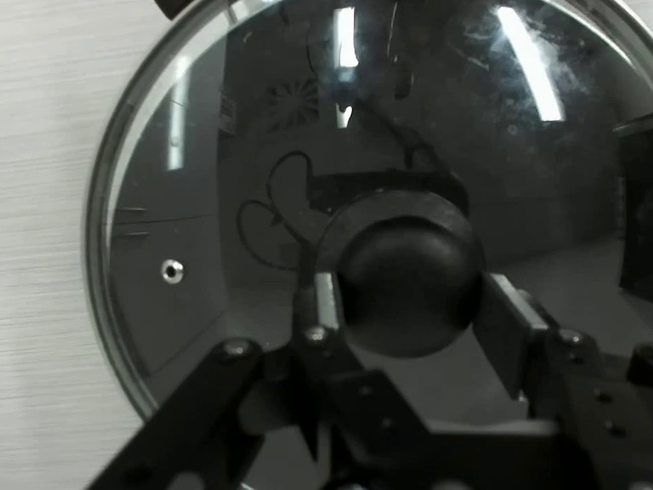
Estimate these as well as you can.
Query: Distance between the surface at (187, 150) and the lid at (537, 176) please
Report lengths in millimetres. Roughly is fine. If something is missing from the image, reply "not visible".
Result: 138
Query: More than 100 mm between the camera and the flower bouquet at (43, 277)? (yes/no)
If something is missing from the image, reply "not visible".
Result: not visible
